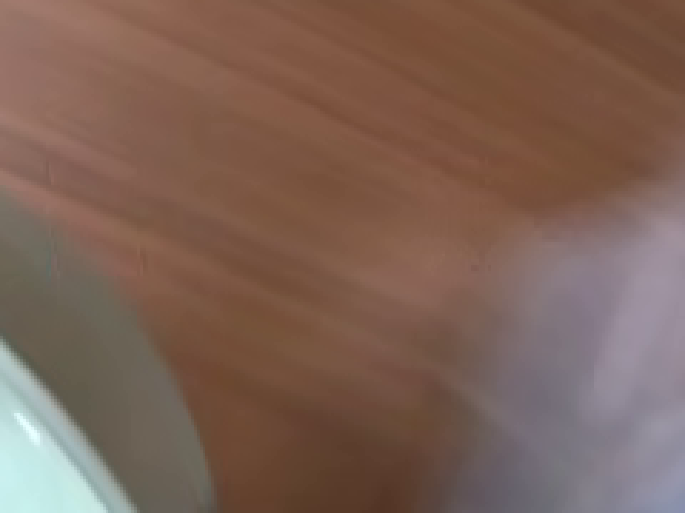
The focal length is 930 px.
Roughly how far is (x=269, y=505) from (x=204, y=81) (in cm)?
15.6

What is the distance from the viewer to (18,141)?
315 mm

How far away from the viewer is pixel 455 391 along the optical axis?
1.160 ft

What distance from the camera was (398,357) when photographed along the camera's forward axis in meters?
0.349

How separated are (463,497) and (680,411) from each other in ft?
0.302

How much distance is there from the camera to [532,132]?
0.362 m

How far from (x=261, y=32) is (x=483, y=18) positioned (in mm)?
86

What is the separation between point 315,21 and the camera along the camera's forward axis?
34.2 centimetres

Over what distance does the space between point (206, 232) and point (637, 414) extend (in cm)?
17.9

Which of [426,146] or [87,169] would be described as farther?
[426,146]

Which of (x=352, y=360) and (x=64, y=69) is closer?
(x=64, y=69)

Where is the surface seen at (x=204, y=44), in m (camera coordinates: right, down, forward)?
(-0.051, -0.077, 0.332)

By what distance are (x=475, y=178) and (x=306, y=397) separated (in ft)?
0.340

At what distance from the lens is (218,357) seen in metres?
0.332

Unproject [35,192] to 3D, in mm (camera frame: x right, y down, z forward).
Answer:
(-109, -23, 316)

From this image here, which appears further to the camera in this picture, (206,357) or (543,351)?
(543,351)

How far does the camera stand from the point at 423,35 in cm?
35.2

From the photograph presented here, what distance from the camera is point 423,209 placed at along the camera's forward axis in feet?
1.154

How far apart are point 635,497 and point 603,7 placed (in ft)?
0.618

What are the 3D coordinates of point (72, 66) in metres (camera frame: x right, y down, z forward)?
(-0.096, -0.068, 0.320)

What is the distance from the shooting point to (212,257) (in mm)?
332
